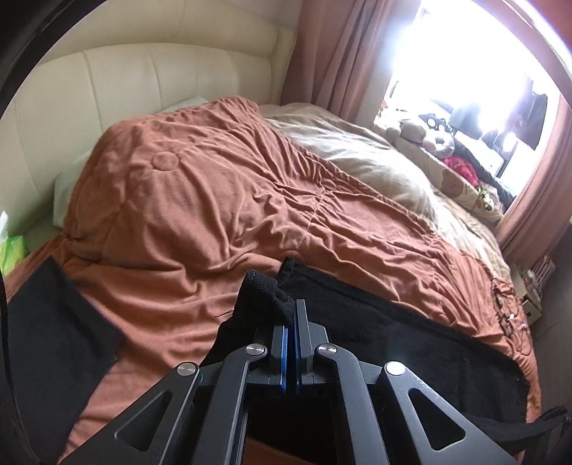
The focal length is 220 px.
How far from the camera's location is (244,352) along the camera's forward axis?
0.074 metres

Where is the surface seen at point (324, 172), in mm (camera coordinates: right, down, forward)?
(118, -236, 664)

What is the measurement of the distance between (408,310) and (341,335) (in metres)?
0.176

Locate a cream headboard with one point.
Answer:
(161,75)

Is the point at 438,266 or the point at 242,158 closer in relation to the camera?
the point at 242,158

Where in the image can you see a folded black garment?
[54, 340]

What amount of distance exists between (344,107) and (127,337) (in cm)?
136.0

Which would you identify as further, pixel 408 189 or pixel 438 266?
pixel 408 189

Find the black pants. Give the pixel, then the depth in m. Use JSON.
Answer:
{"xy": [400, 340], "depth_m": 0.349}

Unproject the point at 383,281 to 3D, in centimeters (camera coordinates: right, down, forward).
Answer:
(19.8, 7.1, 42.3)

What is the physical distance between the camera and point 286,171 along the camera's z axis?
603 millimetres

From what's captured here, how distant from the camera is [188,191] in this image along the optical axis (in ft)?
1.093

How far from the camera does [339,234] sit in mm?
511

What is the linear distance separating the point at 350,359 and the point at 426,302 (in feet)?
1.525

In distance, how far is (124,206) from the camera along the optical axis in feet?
0.877

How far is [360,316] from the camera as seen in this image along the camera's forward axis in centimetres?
37.0

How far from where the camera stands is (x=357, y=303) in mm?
386

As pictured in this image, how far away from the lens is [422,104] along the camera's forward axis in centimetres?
135.6

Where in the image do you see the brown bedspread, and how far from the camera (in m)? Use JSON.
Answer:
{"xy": [200, 200], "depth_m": 0.350}

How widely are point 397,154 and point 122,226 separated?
113.6 cm

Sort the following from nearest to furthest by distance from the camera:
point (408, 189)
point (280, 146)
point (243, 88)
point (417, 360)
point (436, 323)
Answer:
point (417, 360) → point (436, 323) → point (280, 146) → point (408, 189) → point (243, 88)
